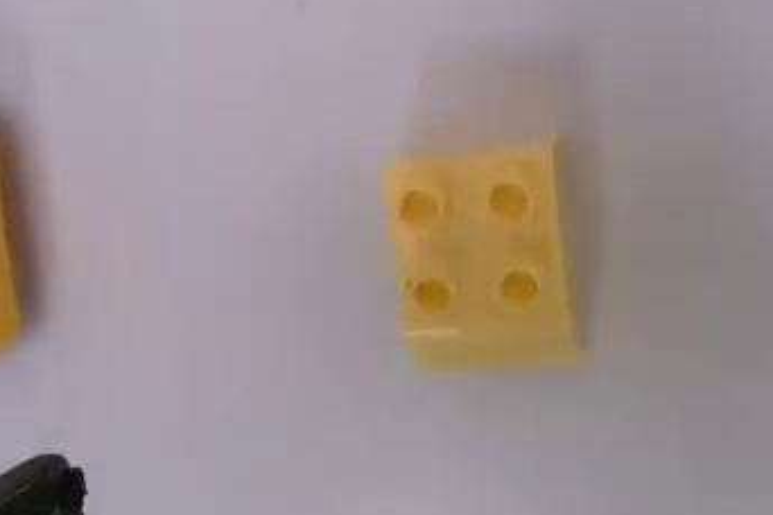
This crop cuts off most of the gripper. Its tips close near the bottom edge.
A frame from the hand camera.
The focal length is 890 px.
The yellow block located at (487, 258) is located 6.8 centimeters from the end effector's fingertips.
